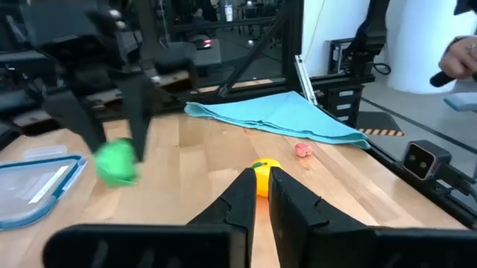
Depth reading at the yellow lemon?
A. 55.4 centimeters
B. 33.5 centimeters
B.
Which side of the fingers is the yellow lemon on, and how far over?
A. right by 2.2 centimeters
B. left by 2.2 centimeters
A.
